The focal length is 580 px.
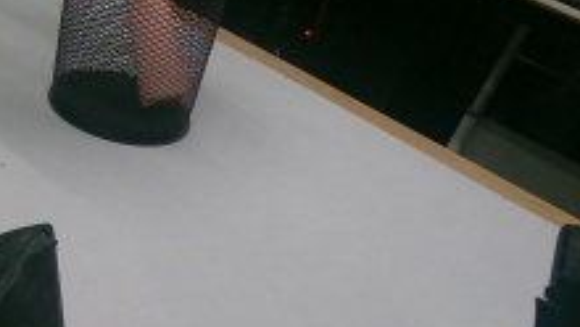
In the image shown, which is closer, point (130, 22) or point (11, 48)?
point (130, 22)

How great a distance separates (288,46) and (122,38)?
1.727 m

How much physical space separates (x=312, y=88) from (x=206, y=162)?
0.234 metres

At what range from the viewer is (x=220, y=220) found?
0.906 feet

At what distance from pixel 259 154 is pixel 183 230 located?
0.106 m

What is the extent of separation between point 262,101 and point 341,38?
58.78 inches

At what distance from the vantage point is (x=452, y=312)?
27.7 centimetres

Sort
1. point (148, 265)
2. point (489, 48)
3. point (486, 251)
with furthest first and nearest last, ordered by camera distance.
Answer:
point (489, 48), point (486, 251), point (148, 265)

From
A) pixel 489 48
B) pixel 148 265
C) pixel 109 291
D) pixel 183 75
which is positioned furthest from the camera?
pixel 489 48

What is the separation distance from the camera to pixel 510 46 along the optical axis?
157.3cm

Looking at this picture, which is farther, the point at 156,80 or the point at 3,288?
the point at 156,80

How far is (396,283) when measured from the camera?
283 millimetres

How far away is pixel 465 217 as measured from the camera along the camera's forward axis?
378 mm

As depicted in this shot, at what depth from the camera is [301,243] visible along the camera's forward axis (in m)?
0.283

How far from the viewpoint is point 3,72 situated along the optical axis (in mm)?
328

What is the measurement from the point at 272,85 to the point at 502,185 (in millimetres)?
216

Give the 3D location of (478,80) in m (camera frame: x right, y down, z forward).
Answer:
(0.527, -0.230, 1.672)

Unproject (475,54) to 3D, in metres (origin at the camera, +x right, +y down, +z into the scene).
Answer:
(0.513, -0.300, 1.659)

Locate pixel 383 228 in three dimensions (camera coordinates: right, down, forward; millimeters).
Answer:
(53, 37, 327)

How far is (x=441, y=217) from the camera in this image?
1.198 ft

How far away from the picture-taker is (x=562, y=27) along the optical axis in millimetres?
1059

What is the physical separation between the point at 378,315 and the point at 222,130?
16.3 centimetres

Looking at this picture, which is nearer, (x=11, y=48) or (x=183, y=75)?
(x=183, y=75)
